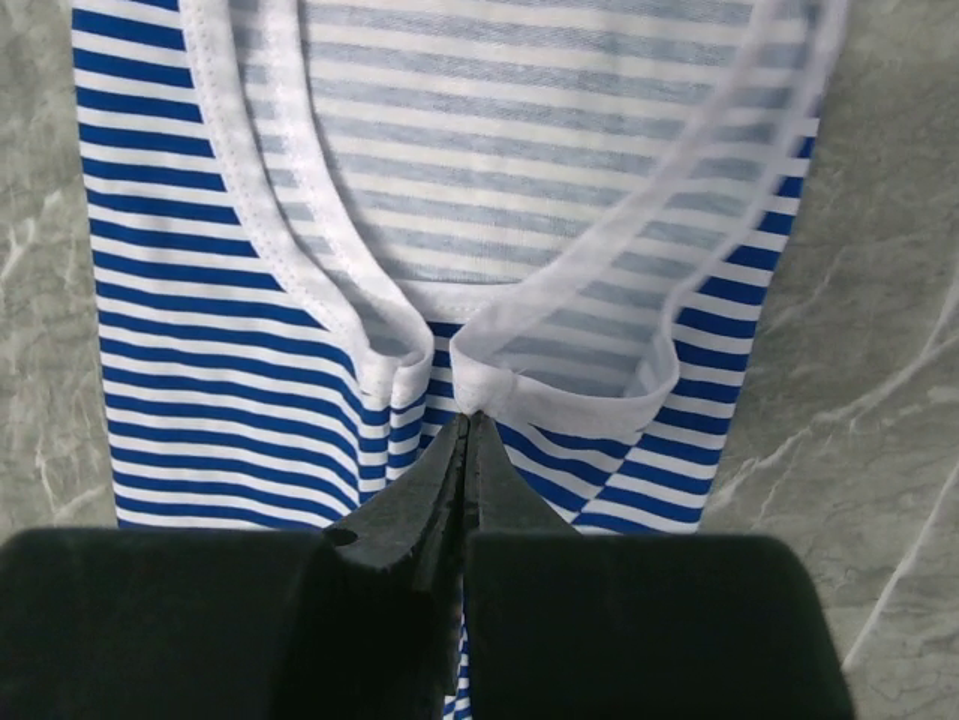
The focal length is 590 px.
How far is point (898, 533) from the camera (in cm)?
17.7
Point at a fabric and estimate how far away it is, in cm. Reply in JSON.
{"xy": [381, 218], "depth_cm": 17.4}
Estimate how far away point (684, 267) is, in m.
0.163
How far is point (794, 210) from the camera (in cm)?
15.5
